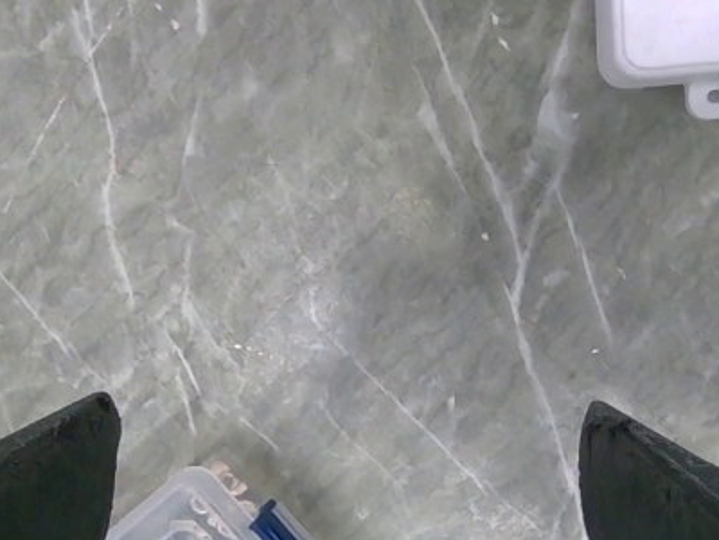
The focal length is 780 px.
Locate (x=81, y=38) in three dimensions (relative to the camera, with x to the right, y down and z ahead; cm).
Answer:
(-10.3, -8.6, 29.7)

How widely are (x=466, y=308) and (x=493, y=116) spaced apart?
2.73 inches

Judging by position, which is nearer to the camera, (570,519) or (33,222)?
(570,519)

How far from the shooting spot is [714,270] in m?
0.272

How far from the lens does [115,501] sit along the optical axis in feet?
1.010

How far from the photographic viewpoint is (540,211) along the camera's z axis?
0.279 m

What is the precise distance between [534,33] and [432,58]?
0.120 ft

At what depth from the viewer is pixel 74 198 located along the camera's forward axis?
302 mm

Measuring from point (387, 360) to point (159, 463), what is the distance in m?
0.101

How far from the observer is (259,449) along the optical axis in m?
0.299

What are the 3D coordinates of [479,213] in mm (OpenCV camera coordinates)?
(43, -20, 282)

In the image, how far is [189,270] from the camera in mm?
298

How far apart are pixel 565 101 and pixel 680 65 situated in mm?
66

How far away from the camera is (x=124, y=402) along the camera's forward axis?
30.6 centimetres

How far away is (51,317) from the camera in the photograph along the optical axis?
0.307 m

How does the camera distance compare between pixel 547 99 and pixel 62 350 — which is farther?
pixel 62 350

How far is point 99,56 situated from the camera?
0.973 feet

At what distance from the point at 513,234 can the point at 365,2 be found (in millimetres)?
98

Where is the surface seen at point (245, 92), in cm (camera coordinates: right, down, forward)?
(-4.2, -6.4, 29.0)

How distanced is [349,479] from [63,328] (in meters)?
0.127

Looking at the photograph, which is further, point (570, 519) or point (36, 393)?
point (36, 393)
